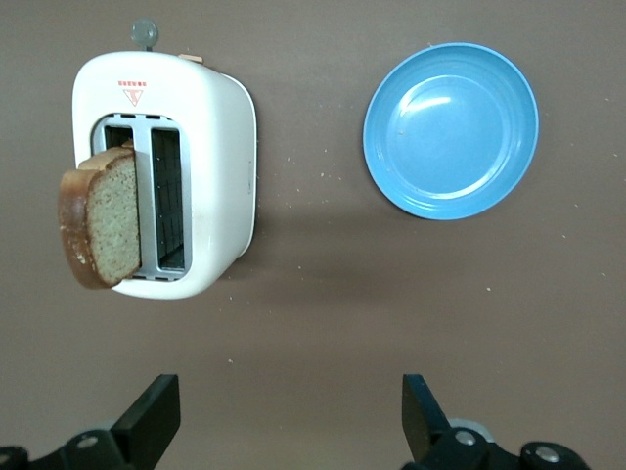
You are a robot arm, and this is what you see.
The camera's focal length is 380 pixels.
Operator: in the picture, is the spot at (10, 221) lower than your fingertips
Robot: no
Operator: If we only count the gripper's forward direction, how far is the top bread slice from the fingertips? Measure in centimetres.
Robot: 12.5 cm
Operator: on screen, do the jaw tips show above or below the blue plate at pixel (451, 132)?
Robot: below
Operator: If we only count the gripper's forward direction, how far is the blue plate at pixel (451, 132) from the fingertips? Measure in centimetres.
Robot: 30.6 cm
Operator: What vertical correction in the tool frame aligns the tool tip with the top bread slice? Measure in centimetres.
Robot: up by 6.6 cm
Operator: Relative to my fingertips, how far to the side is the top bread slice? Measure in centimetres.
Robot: left by 15.4 cm
